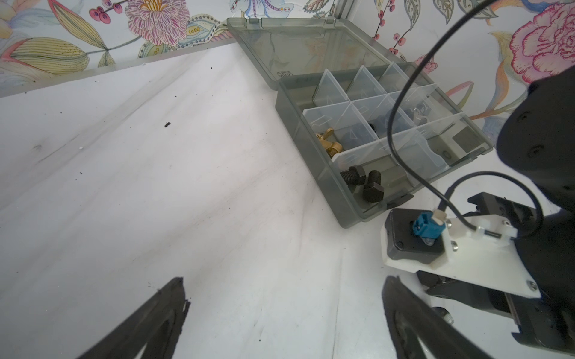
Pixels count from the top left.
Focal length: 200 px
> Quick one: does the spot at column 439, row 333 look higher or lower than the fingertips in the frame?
lower
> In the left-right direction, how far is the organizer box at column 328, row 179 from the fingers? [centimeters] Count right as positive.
+4.9
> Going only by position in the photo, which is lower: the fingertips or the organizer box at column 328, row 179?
the fingertips
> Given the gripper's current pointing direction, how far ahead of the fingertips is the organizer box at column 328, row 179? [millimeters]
137
